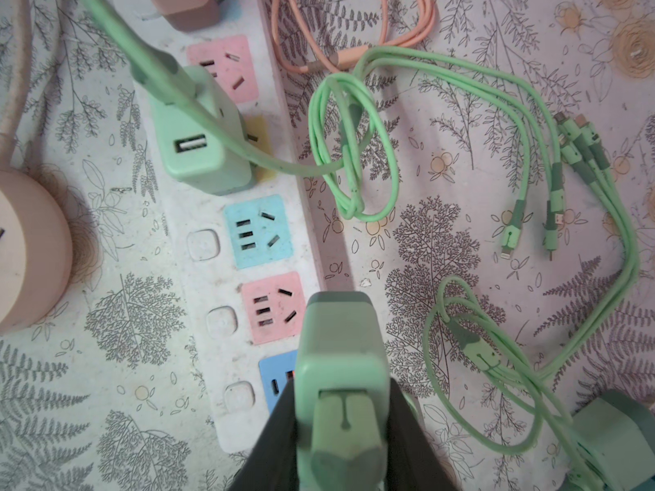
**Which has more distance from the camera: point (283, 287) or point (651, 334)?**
point (651, 334)

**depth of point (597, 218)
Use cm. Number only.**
18.8

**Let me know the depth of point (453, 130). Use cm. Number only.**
18.5

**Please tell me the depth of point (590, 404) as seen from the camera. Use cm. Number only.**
19.1

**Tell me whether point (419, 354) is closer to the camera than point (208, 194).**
no

